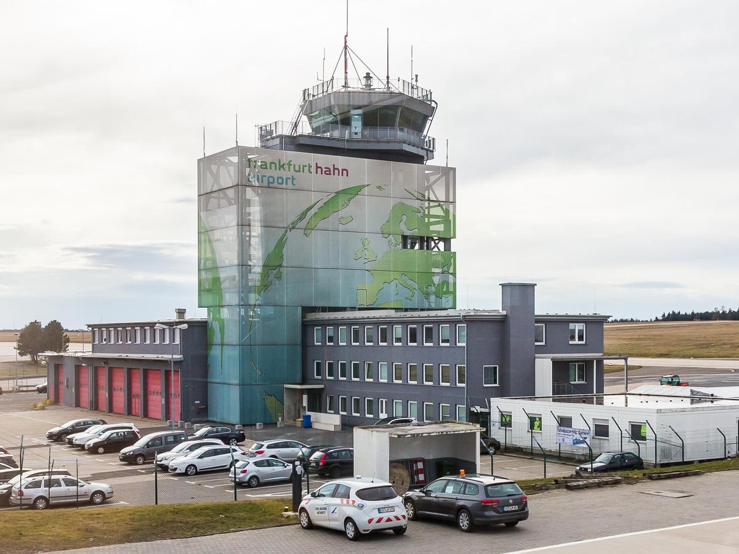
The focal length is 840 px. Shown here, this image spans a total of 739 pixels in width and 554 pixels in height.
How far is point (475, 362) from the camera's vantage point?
56344 mm

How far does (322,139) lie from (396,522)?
58480 millimetres

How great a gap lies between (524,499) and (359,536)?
17.2 feet

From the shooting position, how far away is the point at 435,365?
193 feet

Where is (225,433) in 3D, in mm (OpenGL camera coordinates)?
(-9770, -10603, -56812)

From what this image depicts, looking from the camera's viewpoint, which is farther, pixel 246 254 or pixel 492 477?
pixel 246 254

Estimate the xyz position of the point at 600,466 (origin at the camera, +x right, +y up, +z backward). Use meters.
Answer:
(11.39, -9.33, -41.38)

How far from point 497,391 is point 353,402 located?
1430 cm

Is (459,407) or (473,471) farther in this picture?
(459,407)

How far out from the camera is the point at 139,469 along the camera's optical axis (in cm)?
4709

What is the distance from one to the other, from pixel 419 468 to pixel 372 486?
9458 mm

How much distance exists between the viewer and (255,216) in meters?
70.1

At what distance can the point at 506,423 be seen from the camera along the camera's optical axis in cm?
5241

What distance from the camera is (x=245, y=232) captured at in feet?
229

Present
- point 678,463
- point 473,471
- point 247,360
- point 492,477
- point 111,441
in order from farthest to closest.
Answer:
point 247,360 > point 111,441 > point 678,463 > point 473,471 > point 492,477

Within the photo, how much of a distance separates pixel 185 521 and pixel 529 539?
10941mm

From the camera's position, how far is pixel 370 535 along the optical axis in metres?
25.2

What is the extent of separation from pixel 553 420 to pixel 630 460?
7.49 m

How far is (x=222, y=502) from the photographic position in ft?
102

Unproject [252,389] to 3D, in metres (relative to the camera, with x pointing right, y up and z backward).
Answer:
(-9.61, -9.30, -69.12)

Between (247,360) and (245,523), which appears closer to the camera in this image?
(245,523)

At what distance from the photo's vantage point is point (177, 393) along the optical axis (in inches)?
2852

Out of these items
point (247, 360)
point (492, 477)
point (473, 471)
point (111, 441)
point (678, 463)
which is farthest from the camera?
point (247, 360)
